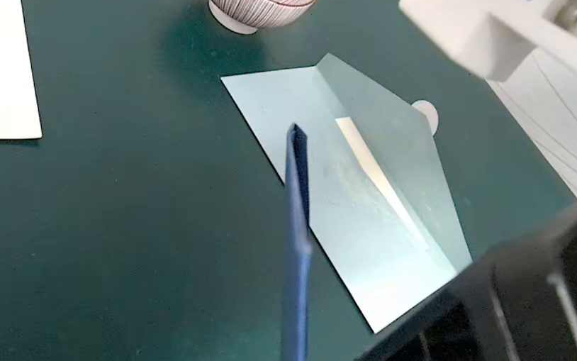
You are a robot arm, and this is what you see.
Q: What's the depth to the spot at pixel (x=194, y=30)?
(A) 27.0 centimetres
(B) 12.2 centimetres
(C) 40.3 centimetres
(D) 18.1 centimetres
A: C
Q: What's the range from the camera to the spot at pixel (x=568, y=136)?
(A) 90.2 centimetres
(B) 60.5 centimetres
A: B
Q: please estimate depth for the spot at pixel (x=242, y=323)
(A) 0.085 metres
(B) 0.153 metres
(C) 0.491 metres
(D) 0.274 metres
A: D
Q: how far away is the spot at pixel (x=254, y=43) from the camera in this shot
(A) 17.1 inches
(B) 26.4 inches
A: A
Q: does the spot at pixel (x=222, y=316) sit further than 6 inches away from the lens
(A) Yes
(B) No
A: A
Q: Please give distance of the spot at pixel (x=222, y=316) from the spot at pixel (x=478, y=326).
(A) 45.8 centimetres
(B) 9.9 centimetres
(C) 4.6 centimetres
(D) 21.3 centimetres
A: D
